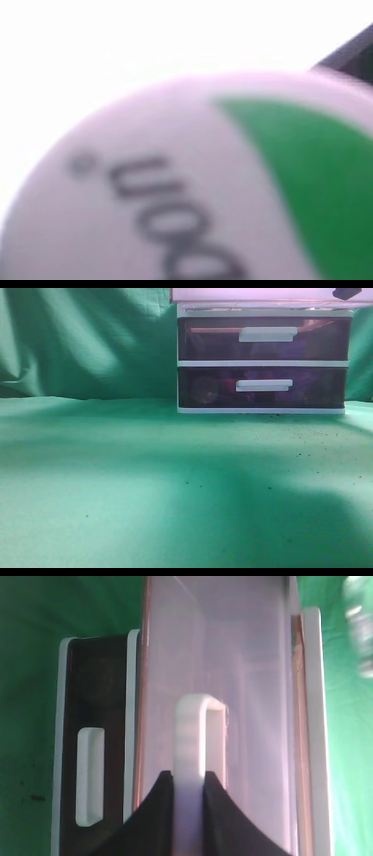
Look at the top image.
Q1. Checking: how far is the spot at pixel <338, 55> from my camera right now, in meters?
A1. 0.381

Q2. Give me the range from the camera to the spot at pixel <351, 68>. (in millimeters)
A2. 414

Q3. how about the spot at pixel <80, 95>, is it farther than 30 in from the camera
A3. nope

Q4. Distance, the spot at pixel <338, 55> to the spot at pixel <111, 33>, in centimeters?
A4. 13.9

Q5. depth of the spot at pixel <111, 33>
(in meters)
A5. 0.418

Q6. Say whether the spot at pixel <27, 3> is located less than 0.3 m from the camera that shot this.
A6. nope

